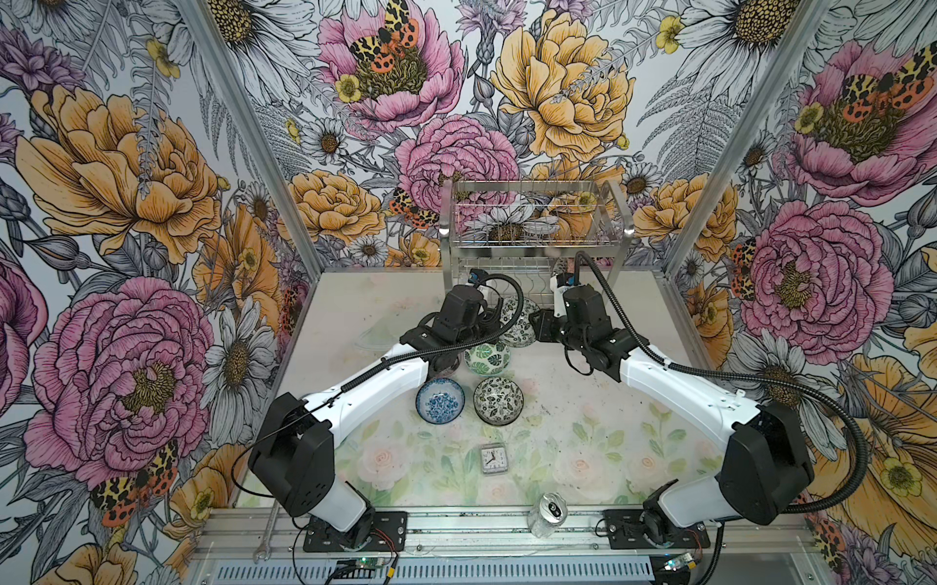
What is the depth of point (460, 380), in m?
0.97
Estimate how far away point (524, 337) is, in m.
0.85
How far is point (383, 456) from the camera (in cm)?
84.9
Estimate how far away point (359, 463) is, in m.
0.84
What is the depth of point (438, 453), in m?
0.85
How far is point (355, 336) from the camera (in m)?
1.06
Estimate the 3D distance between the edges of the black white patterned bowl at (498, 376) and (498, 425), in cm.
11.4
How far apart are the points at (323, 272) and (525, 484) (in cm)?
90.0
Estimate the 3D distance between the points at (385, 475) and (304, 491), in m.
0.42
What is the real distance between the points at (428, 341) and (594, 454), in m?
0.52
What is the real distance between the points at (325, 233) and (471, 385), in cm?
65.7
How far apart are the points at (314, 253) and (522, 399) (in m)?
0.81
